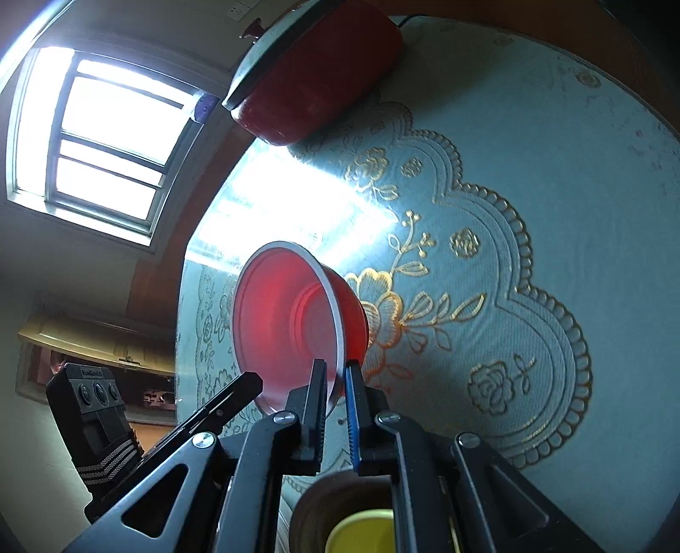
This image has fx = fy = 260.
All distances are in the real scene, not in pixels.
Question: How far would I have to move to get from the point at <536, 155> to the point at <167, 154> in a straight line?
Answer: I'd say 162.3cm.

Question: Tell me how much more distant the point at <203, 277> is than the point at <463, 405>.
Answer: The point at <203, 277> is 42.1cm farther back.

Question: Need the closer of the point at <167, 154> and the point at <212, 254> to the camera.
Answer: Pretty sure it's the point at <212, 254>.

